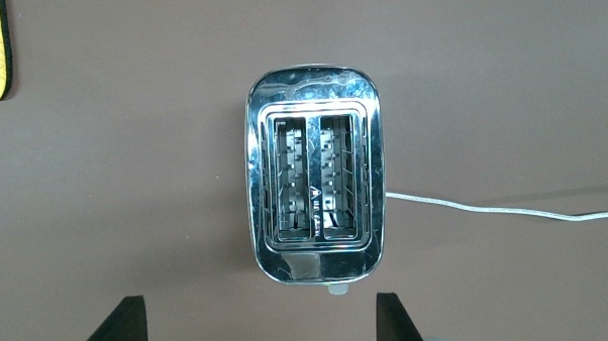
1. What's the remaining forward stroke to the toaster at <315, 189>?
a: 270 millimetres
b: 426 millimetres
c: 172 millimetres
d: 109 millimetres
a
2. Identify whether the toaster at <315, 189> is left or right of the gripper in the image.
a: left
b: right
b
